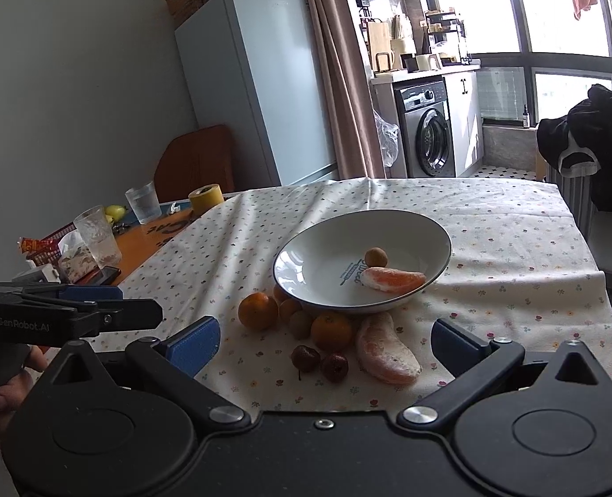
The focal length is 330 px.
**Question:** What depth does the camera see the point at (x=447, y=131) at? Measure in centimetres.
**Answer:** about 199.4 centimetres

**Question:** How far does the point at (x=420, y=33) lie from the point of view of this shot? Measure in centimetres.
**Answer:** about 235.6 centimetres

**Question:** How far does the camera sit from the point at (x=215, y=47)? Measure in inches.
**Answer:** about 44.0 inches

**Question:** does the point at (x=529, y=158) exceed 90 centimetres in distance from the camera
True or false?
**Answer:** true

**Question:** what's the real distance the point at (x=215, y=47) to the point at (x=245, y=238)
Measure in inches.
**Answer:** about 39.4 inches

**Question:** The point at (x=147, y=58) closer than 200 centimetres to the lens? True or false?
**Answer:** true

